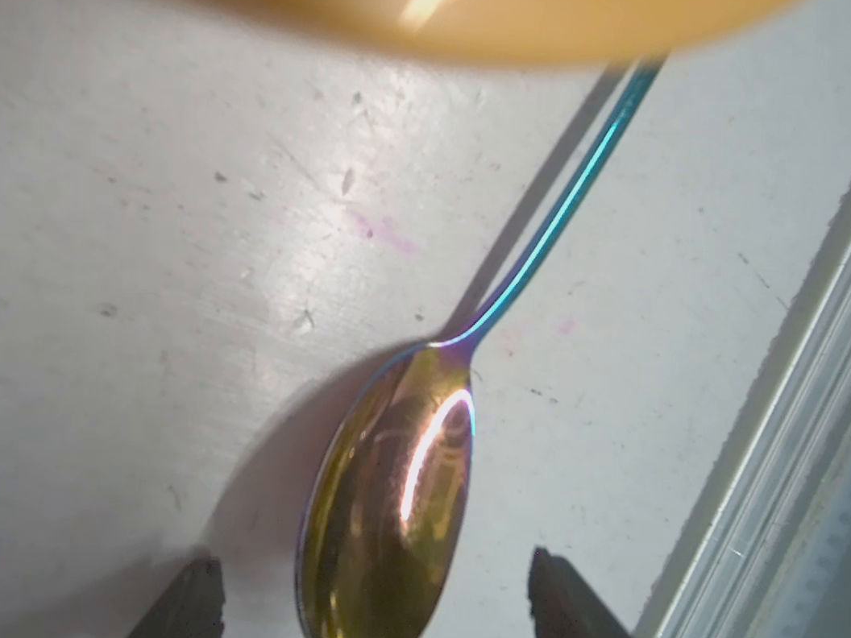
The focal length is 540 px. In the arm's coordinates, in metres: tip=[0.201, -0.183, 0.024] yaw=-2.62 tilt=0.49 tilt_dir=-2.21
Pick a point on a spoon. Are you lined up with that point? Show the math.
Spoon: at (396, 490)
Going straight down, the gripper lands at: (351, 571)
Offset right in the image ≈ 0.008 m
Offset up in the image ≈ 0.013 m
Image right, in the arm's axes = (cos(yaw), sin(yaw)) = (cos(-2.62), sin(-2.62)) = (-0.867, -0.498)
Image up, in the arm's axes = (-sin(yaw), cos(yaw)) = (0.498, -0.867)
Move = offset right * image right + offset up * image up = 0.008 * (-0.867, -0.498) + 0.013 * (0.498, -0.867) = (0.000, -0.015) m
Goal = tip + move = (0.201, -0.183) + (0.000, -0.015) = (0.201, -0.198) m
Distance to move = sqrt(0.000^2 + (-0.015)^2) = 0.015 m
Lined up (within 0.02 m)? 0.015 < 0.02, so yes
